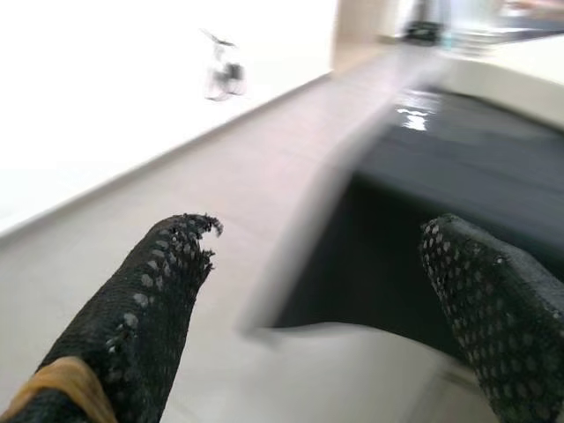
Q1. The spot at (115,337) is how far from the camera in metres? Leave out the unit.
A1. 0.058

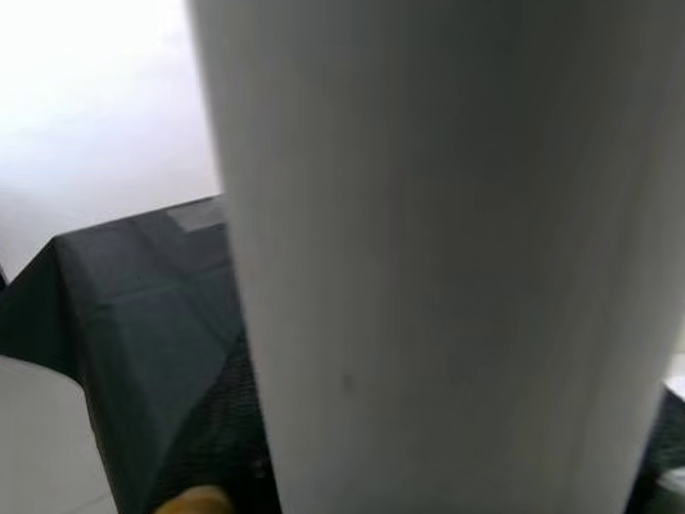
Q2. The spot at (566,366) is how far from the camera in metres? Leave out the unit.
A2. 0.051

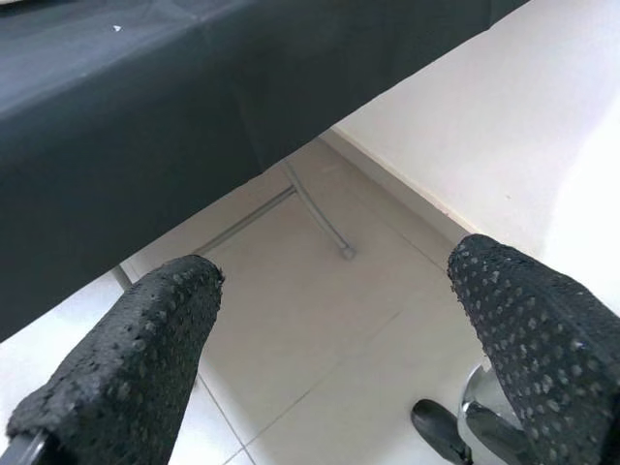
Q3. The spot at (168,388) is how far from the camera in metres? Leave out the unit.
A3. 0.070

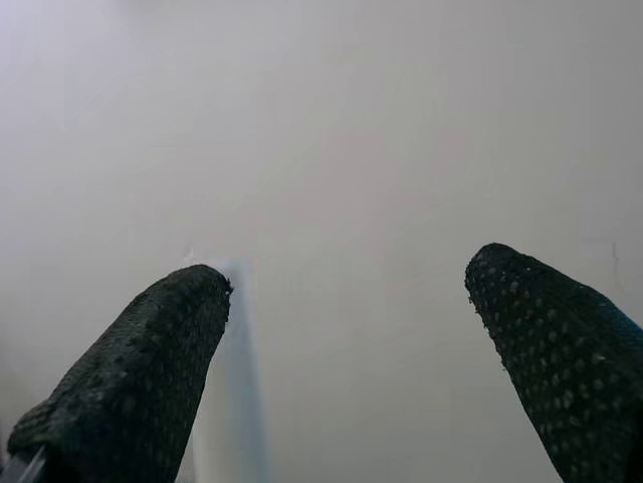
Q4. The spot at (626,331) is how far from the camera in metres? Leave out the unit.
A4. 0.064

